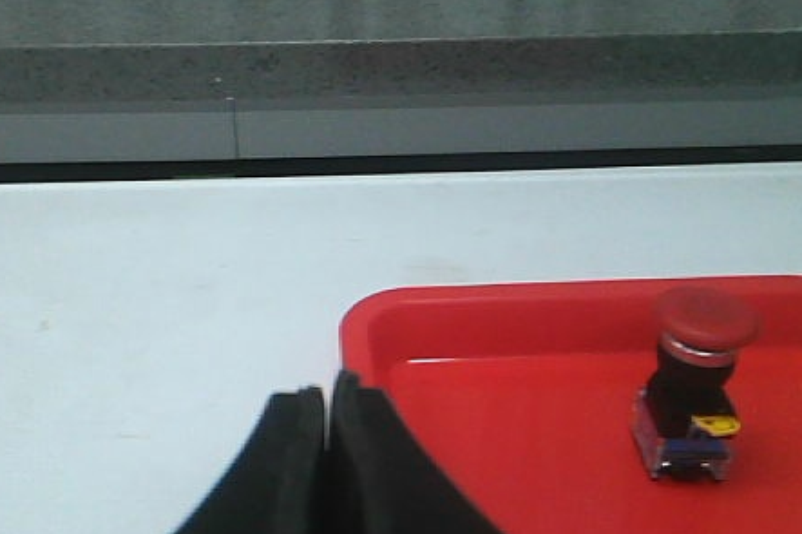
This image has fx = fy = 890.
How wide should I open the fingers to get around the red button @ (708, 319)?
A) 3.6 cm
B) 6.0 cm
A

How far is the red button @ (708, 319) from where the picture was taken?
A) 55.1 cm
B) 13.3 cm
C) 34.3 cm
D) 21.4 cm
C

